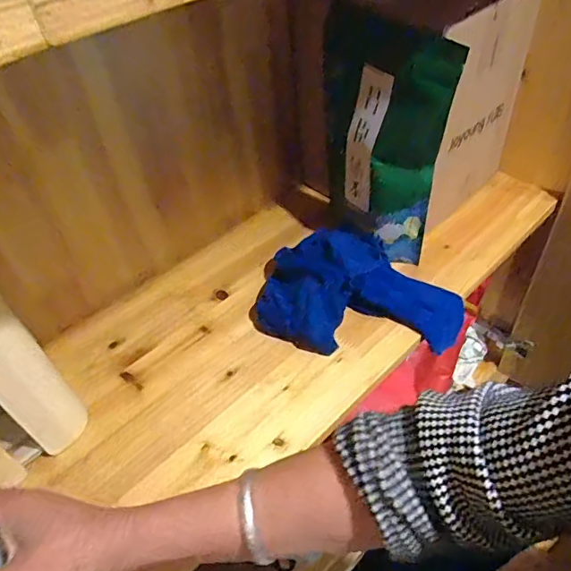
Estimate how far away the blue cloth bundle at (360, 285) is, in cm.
55.8
